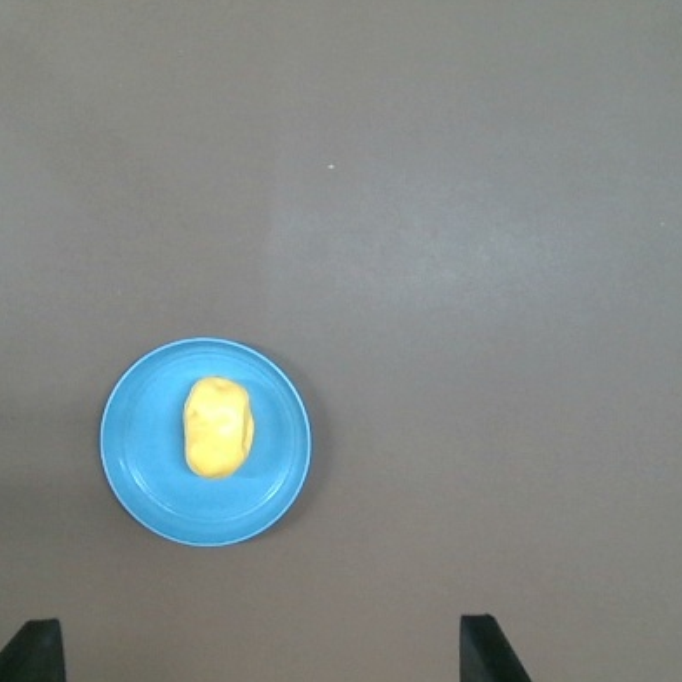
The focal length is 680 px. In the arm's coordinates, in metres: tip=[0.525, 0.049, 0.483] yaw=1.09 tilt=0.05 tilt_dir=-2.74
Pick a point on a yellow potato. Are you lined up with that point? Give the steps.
Yellow potato: at (220, 425)
Going straight down, the gripper lands at: (310, 402)
Gap right in the picture ≈ -0.080 m
Gap up in the picture ≈ -0.013 m
Picture right, in the arm's axes = (cos(yaw), sin(yaw)) = (cos(1.09), sin(1.09)) = (0.462, 0.887)
Picture up, in the arm's axes = (-sin(yaw), cos(yaw)) = (-0.887, 0.462)
Move = gap right × picture right + gap up × picture up = -0.080 × (0.462, 0.887) + (-0.013) × (-0.887, 0.462) = (-0.025, -0.077) m
Goal = tip + move = (0.525, 0.049) + (-0.025, -0.077) = (0.500, -0.028) m
Distance to move = √((-0.025)² + (-0.077)²) = 0.081 m
Lined up (within 0.02 m)? 0.081 ≥ 0.02, so no
